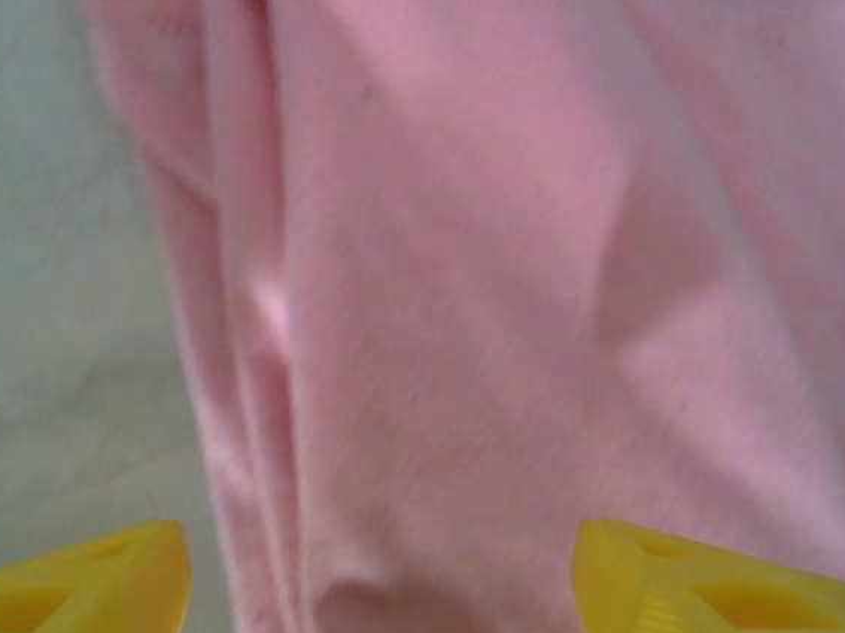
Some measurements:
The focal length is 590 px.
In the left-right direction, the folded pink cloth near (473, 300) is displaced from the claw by 18 millimetres right.
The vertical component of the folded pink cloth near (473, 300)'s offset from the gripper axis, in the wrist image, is 27 millimetres up.
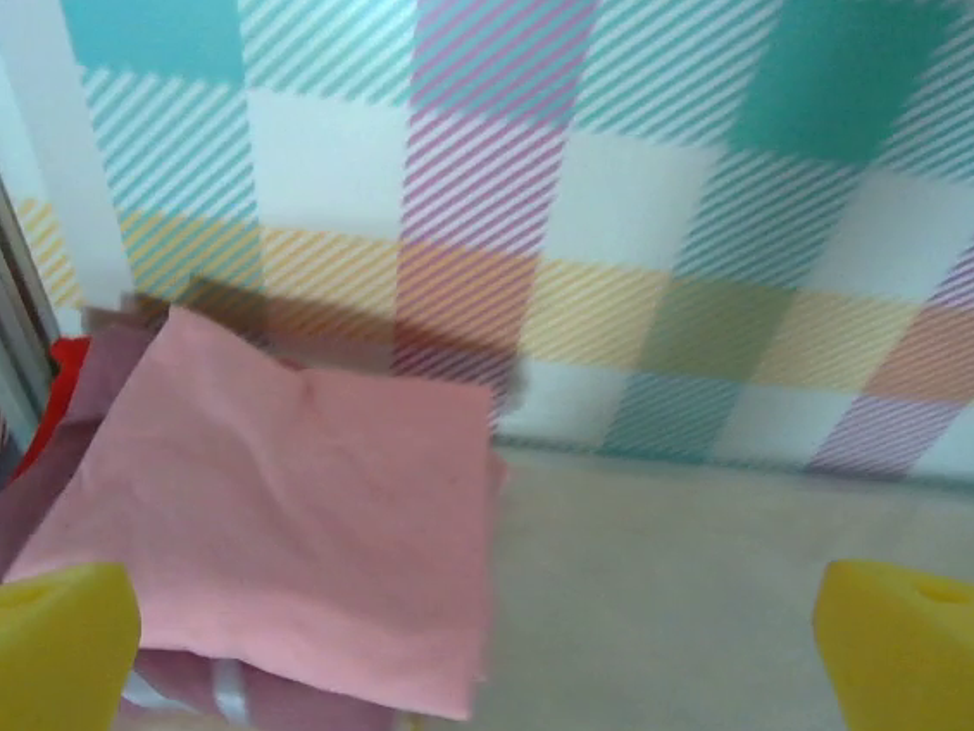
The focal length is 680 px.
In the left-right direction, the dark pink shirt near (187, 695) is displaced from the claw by 127 millimetres left.
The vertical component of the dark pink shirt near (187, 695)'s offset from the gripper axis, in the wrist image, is 202 millimetres down.
